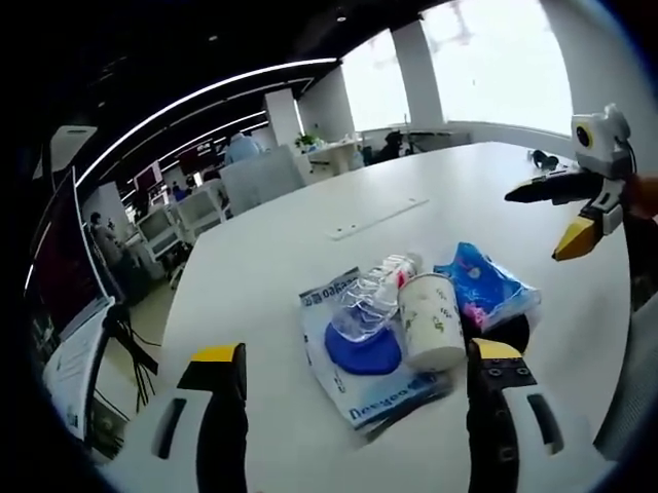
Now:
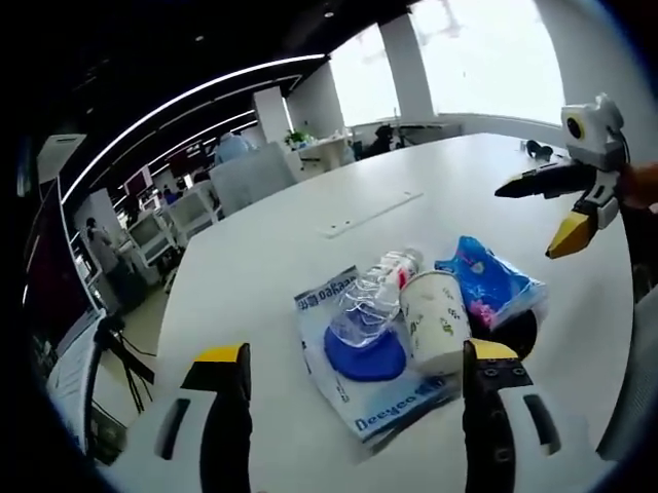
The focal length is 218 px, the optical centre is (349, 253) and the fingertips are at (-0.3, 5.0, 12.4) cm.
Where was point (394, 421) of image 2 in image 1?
[386, 412]
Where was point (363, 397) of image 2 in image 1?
[359, 390]
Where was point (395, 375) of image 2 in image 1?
[390, 370]
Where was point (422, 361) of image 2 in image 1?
[413, 356]
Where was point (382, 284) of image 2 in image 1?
[381, 285]
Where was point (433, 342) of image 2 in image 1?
[425, 339]
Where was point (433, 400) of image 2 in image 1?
[424, 394]
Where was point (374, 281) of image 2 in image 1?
[375, 281]
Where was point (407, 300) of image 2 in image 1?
[404, 299]
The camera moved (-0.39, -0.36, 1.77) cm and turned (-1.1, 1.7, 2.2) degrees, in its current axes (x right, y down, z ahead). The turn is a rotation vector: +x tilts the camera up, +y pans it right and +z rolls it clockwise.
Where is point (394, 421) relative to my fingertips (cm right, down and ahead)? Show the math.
Match in image 1: (386, 412)
Lens distortion: too large to triangulate
Depth ≈ 13.4 cm
Right of the camera ≈ 3.6 cm
Down from the camera ≈ 13.6 cm
From the fingertips = (right, down, depth) − fingertips = (3.6, 13.6, 13.4) − (-0.3, 5.0, 12.4) = (3.9, 8.6, 1.0) cm
Between the fingers? no
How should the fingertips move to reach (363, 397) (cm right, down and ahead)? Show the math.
Match in image 1: (359, 390)
Lens distortion: too large to triangulate
Depth ≈ 17.1 cm
Right of the camera ≈ 1.3 cm
Down from the camera ≈ 13.6 cm
From the fingertips = (right, down, depth) − fingertips = (1.3, 13.6, 17.1) − (-0.3, 5.0, 12.4) = (1.6, 8.6, 4.7) cm
Between the fingers? no
